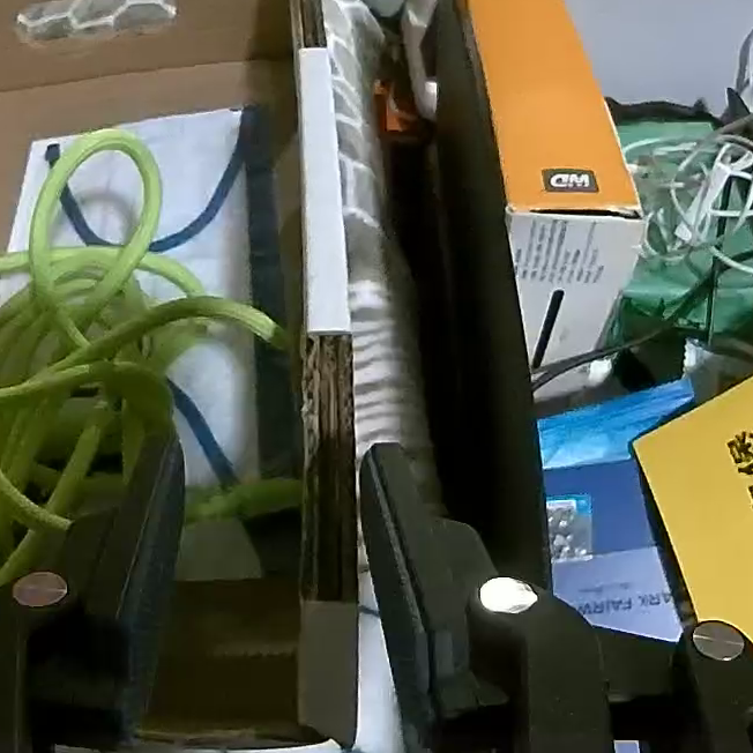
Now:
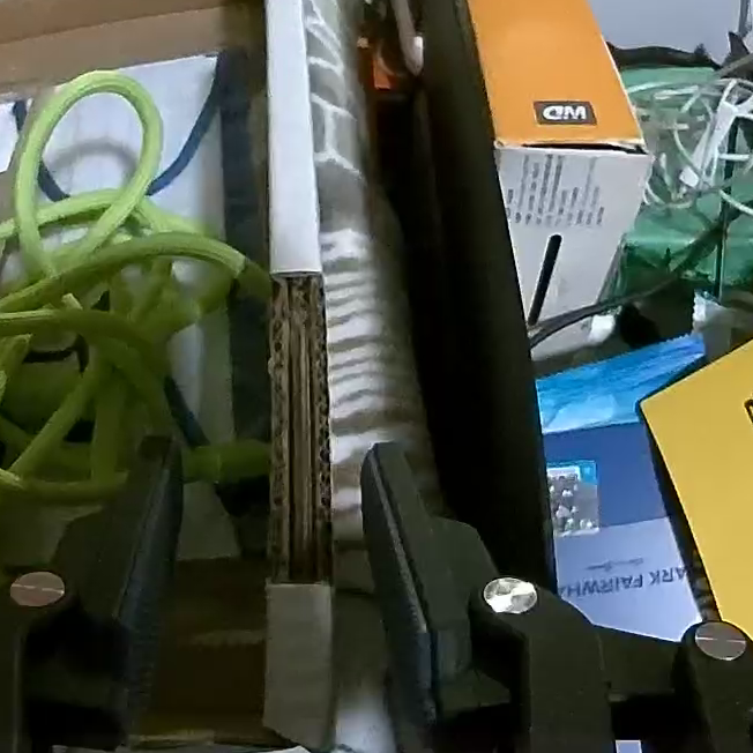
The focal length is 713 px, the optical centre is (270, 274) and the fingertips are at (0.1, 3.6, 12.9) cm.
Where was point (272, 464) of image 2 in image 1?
[303, 499]
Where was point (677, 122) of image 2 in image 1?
[674, 180]
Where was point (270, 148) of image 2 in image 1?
[304, 215]
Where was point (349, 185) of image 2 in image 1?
[368, 238]
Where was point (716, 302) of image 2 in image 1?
[705, 348]
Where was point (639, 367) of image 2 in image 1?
[632, 409]
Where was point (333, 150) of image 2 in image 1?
[354, 205]
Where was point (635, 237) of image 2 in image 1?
[632, 288]
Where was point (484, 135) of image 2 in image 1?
[495, 198]
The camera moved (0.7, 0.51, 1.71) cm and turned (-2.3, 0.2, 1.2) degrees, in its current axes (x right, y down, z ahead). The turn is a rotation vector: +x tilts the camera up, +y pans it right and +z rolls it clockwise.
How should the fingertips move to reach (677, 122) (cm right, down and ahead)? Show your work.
Same point in image 1: (674, 180)
Lens distortion: too large to triangulate
Estimated depth ~ 21.1 cm
Right of the camera ~ 13.9 cm
Down from the camera ~ -5.2 cm
Offset = (right, down, depth) - fingertips = (13.9, -5.2, 21.1) - (0.1, 3.6, 12.9) = (13.8, -8.8, 8.2) cm
Is that point where the fingertips would close? no
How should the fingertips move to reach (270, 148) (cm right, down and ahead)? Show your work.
Same point in image 1: (304, 215)
Lens distortion: small
Corrected for the turn = (304, 215) rotated by (2.3, -0.2, -1.2) degrees = (300, 185)
Parallax in y = 185 - 148 = 37 px
Pixels from centre = 185 - 274 = -89 px
Depth = (focal length * move down - pixels from centre * move ahead) / parallax = (713 * 0.51 - (-89) * 1.71) / 37 = (363.63 - (-152.19)) / 37 = 515.82 / 37 = 13.9 cm
Right of the camera = (x - centre x) * depth / focal length = (270 - 270) * 13.9 / 713 = 0.0 cm
Down from the camera = (y - centre y) * depth / focal length = (148 - 274) * 13.9 / 713 = -2.5 cm
Offset = (right, down, depth) - fingertips = (0.0, -2.5, 13.9) - (0.1, 3.6, 12.9) = (-0.1, -6.1, 1.0) cm
Is that point where the fingertips would close? no
